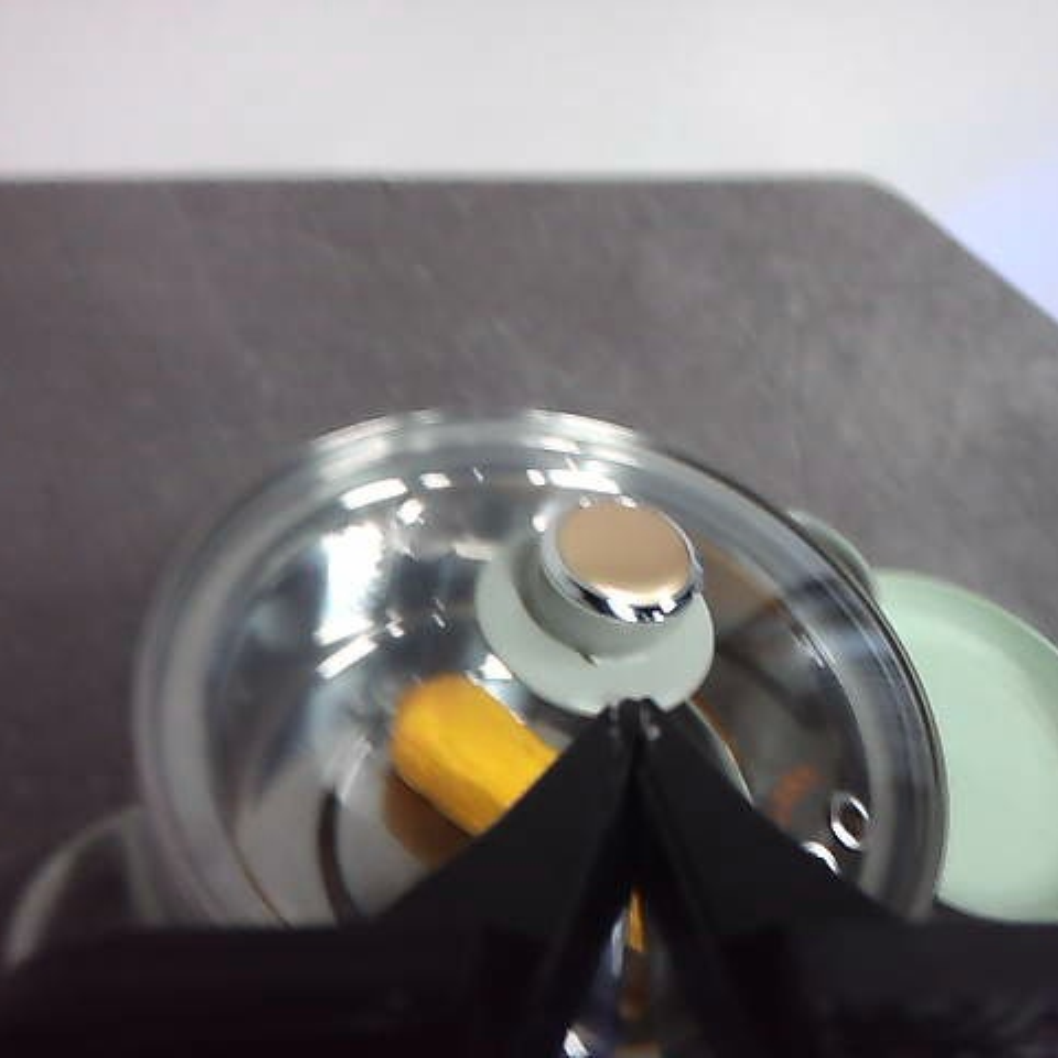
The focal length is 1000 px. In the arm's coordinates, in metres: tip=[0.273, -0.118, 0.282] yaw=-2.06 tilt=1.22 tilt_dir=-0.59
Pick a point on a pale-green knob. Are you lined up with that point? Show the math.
Pale-green knob: pixel (611, 578)
Going straight down, the gripper lands: below the image
Offset right in the image: about 0.015 m
Offset up in the image: about 0.110 m
Image right, in the arm's axes = (cos(yaw), sin(yaw)) = (cos(-2.06), sin(-2.06)) = (-0.470, -0.883)
Image up, in the arm's axes = (-sin(yaw), cos(yaw)) = (0.883, -0.470)
Move = offset right * image right + offset up * image up = 0.015 * (-0.470, -0.883) + 0.110 * (0.883, -0.470) = (0.090, -0.065) m
Target = tip + move = (0.273, -0.118) + (0.090, -0.065) = (0.363, -0.183) m
Distance to move = sqrt(0.090^2 + (-0.065)^2) = 0.111 m
Lined up (within 0.02 m)? 0.111 >= 0.02, so no
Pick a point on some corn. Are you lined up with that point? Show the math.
Corn: pixel (472, 752)
Going straight down, the gripper lands: below the image
Offset right in the image: about -0.010 m
Offset up in the image: about 0.104 m
Image right, in the arm's axes = (cos(yaw), sin(yaw)) = (cos(-2.06), sin(-2.06)) = (-0.470, -0.883)
Image up, in the arm's axes = (-sin(yaw), cos(yaw)) = (0.883, -0.470)
Move = offset right * image right + offset up * image up = -0.010 * (-0.470, -0.883) + 0.104 * (0.883, -0.470) = (0.097, -0.040) m
Target = tip + move = (0.273, -0.118) + (0.097, -0.040) = (0.370, -0.158) m
Distance to move = sqrt(0.097^2 + (-0.040)^2) = 0.105 m
Lined up (within 0.02 m)? 0.105 >= 0.02, so no
